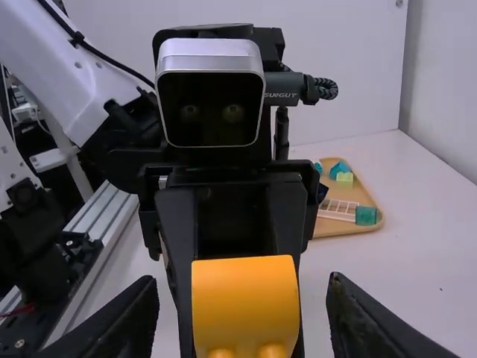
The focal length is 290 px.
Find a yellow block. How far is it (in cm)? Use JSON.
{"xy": [246, 298], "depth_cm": 8.4}
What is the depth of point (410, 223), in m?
0.475
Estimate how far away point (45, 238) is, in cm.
36.4
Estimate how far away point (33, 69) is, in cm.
22.0
